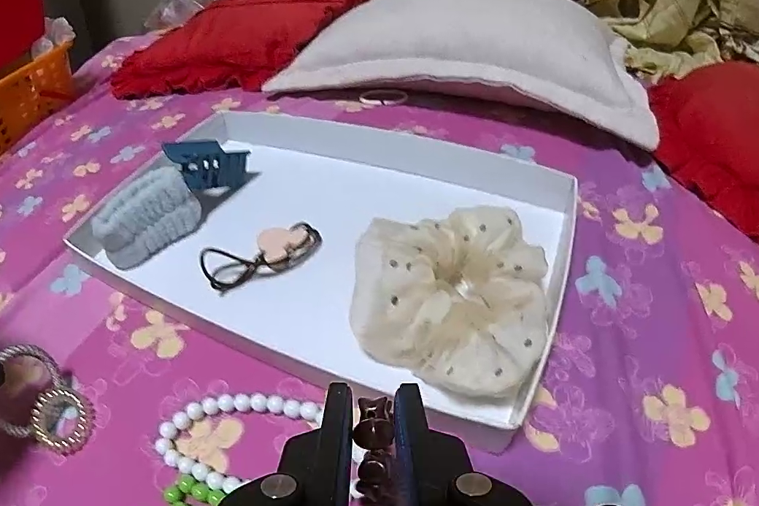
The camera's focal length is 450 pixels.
Input: Suppose the camera sits at the origin with axes x right, y down, z forward. Where, in cm, is the pink charm?
Output: (-6.0, -2.9, 30.3)
